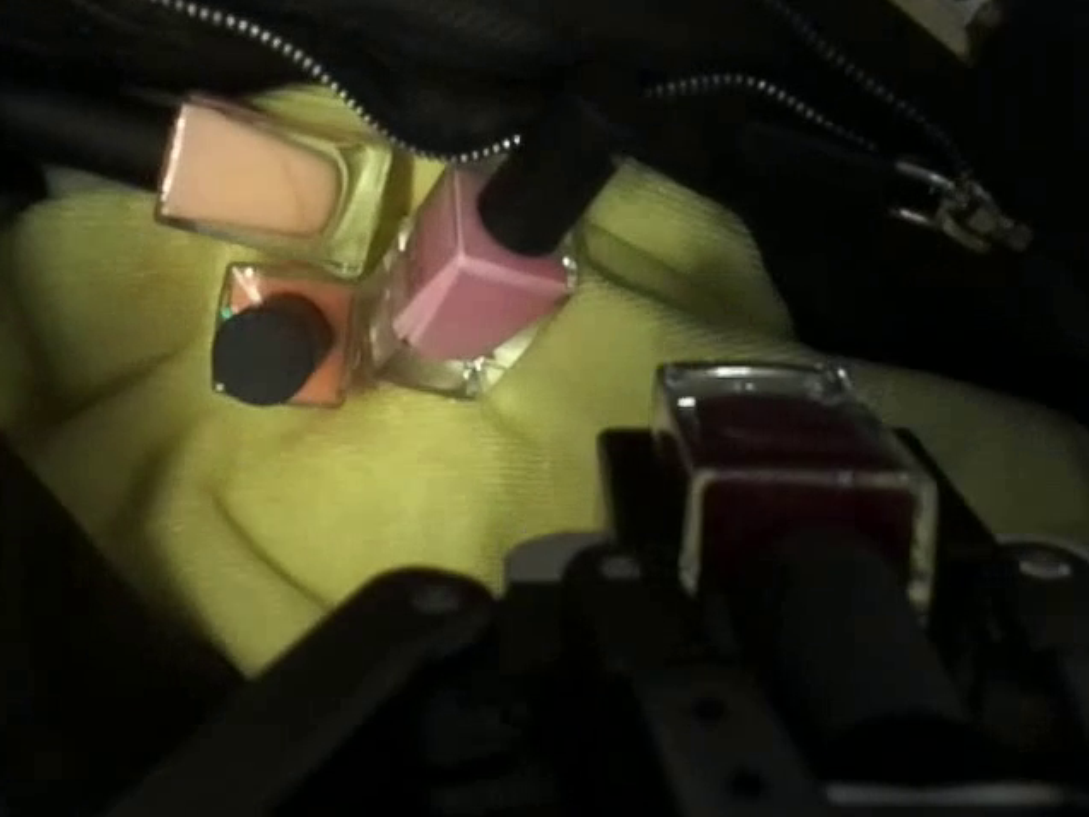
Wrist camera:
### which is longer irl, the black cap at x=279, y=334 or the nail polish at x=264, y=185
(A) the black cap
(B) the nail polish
(B)

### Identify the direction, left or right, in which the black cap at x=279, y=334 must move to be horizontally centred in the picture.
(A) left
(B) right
(B)

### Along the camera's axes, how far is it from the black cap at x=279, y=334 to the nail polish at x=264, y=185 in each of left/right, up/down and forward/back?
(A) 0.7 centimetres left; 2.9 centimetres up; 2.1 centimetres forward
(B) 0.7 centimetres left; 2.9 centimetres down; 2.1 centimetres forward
(A)

